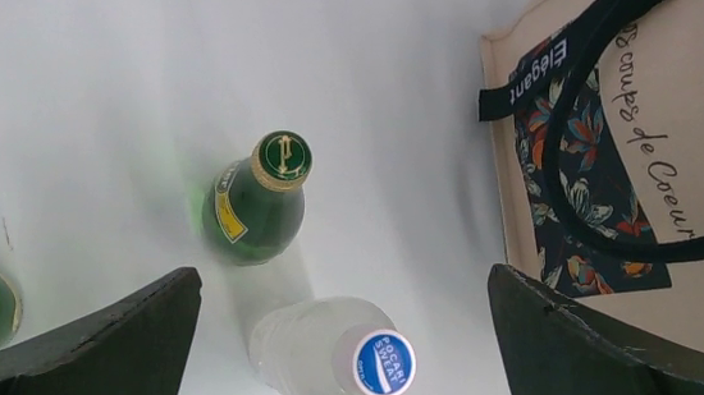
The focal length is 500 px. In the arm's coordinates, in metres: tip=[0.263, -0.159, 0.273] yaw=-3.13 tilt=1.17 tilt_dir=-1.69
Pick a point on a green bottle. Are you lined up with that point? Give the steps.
Green bottle: at (255, 202)
Spot straight below the gripper: (245, 324)
Offset right in the image ~ -0.013 m
Offset up in the image ~ 0.057 m
Image right, in the arm's axes = (cos(yaw), sin(yaw)) = (cos(-3.13), sin(-3.13)) = (-1.000, -0.012)
Image up, in the arm's axes = (-sin(yaw), cos(yaw)) = (0.012, -1.000)
Move = offset right * image right + offset up * image up = -0.013 * (-1.000, -0.012) + 0.057 * (0.012, -1.000) = (0.014, -0.057) m
New position = tip + move = (0.263, -0.159) + (0.014, -0.057) = (0.277, -0.216) m
Distance to move = sqrt(0.014**2 + (-0.057)**2) = 0.059 m
Lined up (within 0.02 m)? 0.059 >= 0.02, so no
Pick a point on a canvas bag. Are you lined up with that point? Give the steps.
Canvas bag: at (618, 93)
Spot straight below the gripper: (245, 324)
Offset right in the image ~ 0.231 m
Offset up in the image ~ 0.150 m
Image right, in the arm's axes = (cos(yaw), sin(yaw)) = (cos(-3.13), sin(-3.13)) = (-1.000, -0.012)
Image up, in the arm's axes = (-sin(yaw), cos(yaw)) = (0.012, -1.000)
Move = offset right * image right + offset up * image up = 0.231 * (-1.000, -0.012) + 0.150 * (0.012, -1.000) = (-0.229, -0.153) m
New position = tip + move = (0.263, -0.159) + (-0.229, -0.153) = (0.034, -0.312) m
Distance to move = sqrt((-0.229)**2 + (-0.153)**2) = 0.275 m
Lined up (within 0.02 m)? 0.275 >= 0.02, so no
